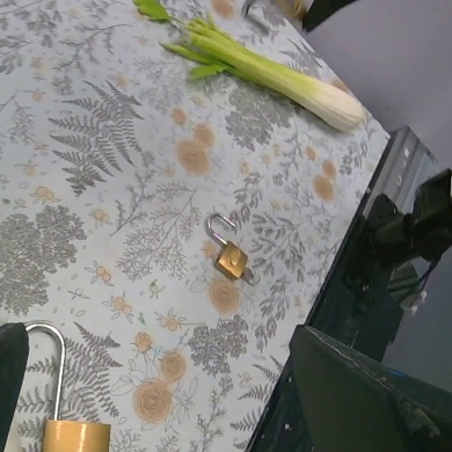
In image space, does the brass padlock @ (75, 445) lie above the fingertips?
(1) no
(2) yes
1

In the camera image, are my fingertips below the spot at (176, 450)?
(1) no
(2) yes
1

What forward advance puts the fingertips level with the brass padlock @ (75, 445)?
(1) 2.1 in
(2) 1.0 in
1

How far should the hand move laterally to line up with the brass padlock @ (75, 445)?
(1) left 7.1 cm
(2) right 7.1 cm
1

